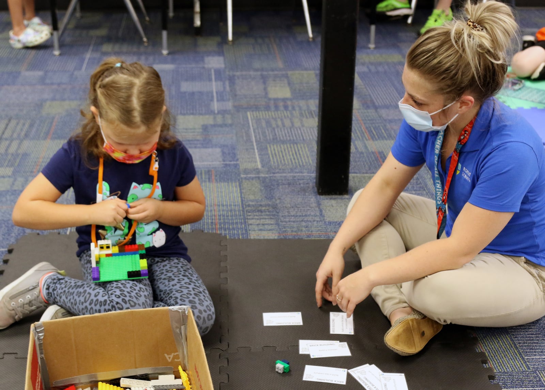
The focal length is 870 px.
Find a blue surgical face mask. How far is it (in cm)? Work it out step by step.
Location: (422, 117)
Edge pixels: (401, 112), (449, 123)
Size in the image = sqrt((449 - 401)**2 + (123 - 112)**2) = 49 px
True size ~ 11.5 cm
Depth = focal length * true size / size in the image = 870 * 11.5 / 49 = 204.2 cm
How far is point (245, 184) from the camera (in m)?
2.997
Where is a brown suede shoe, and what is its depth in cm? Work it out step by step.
Location: (411, 333)
Edge pixels: (386, 345), (438, 322)
Size in the image = sqrt((438 - 386)**2 + (345 - 322)**2) = 57 px
True size ~ 14.0 cm
Depth = focal length * true size / size in the image = 870 * 14.0 / 57 = 213.7 cm
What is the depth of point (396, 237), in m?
2.315
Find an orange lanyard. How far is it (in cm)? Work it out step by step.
Location: (99, 194)
Edge pixels: (93, 241), (155, 150)
Size in the image = sqrt((155 - 93)**2 + (241 - 150)**2) = 110 px
True size ~ 27.4 cm
Depth = focal length * true size / size in the image = 870 * 27.4 / 110 = 216.7 cm
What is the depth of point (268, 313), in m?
2.296
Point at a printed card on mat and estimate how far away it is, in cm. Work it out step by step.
Location: (325, 374)
Edge pixels: (304, 372), (345, 376)
Size in the image = sqrt((345 - 304)**2 + (376 - 372)**2) = 41 px
True size ~ 10.1 cm
Depth = focal length * true size / size in the image = 870 * 10.1 / 41 = 214.3 cm
